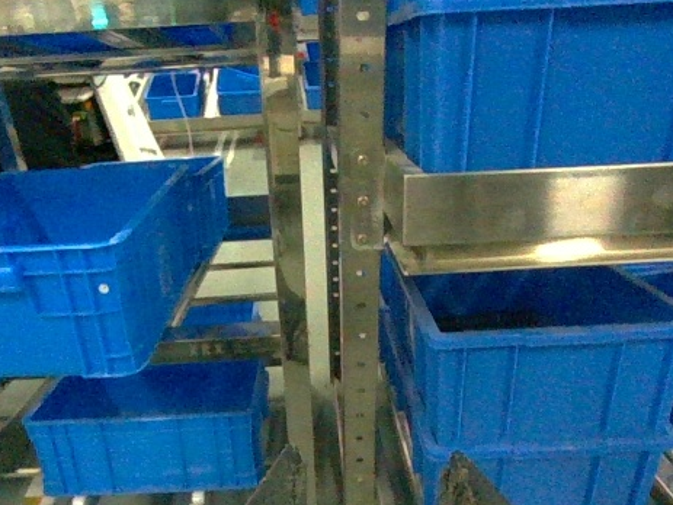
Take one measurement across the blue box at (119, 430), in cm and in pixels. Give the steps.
True size ≈ 41.5 cm
Edges: (30, 435), (262, 424)
Size in the image = √((262 − 30)² + (435 − 424)²) = 232 px
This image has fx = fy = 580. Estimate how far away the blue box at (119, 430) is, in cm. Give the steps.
Distance from the camera = focal length × true size ÷ size in the image = 580 × 41.5 ÷ 232 = 103.8 cm
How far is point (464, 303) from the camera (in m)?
1.22
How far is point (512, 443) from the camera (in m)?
0.81
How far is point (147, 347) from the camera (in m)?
0.71
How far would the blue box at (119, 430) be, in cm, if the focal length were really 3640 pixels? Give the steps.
Distance from the camera = focal length × true size ÷ size in the image = 3640 × 41.5 ÷ 232 = 651.1 cm
